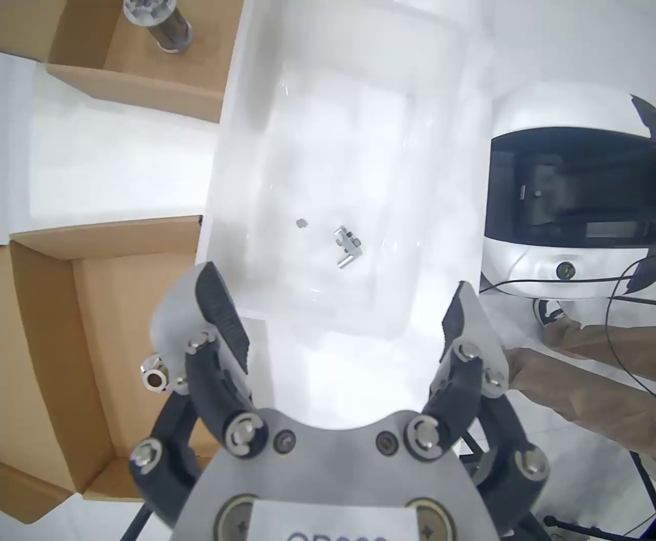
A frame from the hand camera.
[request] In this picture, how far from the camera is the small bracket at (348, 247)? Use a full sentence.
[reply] Measured from the camera, the small bracket at (348, 247) is 12.4 in away.
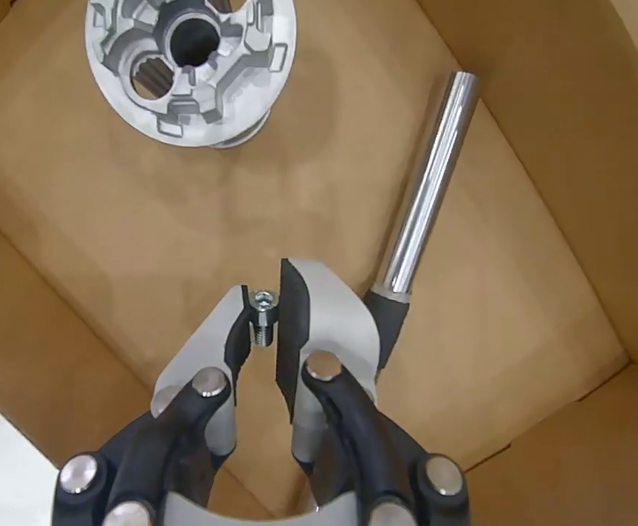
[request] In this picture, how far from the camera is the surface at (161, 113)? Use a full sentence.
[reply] Measured from the camera, the surface at (161, 113) is 3.6 in away.
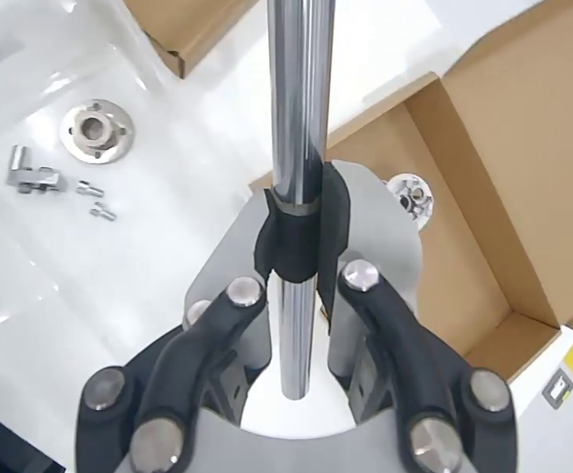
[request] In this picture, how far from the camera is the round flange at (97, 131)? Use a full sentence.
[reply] Measured from the camera, the round flange at (97, 131) is 12.9 in away.
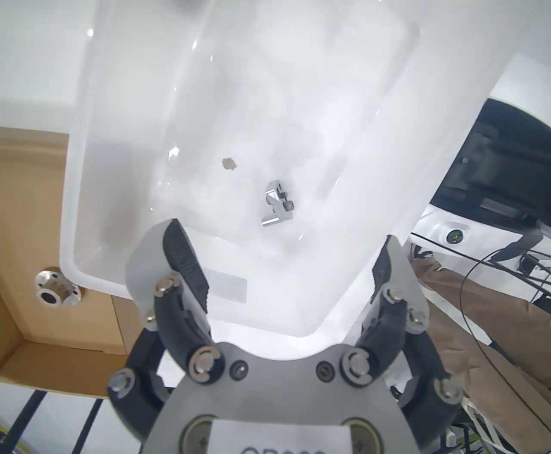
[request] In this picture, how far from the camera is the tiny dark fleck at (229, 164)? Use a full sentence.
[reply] Measured from the camera, the tiny dark fleck at (229, 164) is 8.0 in away.
